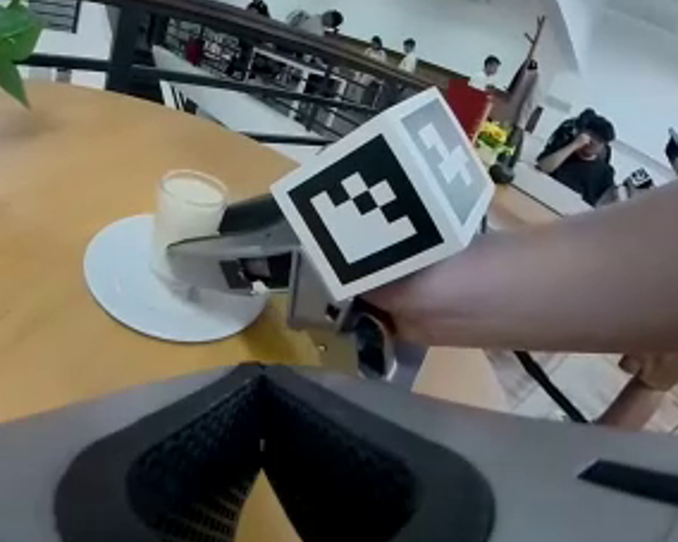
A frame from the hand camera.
**Question:** I'd like the distance from the camera to the spot at pixel (204, 99). Answer in m.
**Answer:** Approximately 4.36 m.

**Question:** What's the distance from my viewpoint to the spot at pixel (280, 122) (m)?
**Answer:** Looks like 3.63 m.

**Question:** Please identify which of the spot at pixel (266, 77) and the spot at pixel (230, 87) is nearest the camera.
**Answer:** The spot at pixel (230, 87) is nearer the lens.

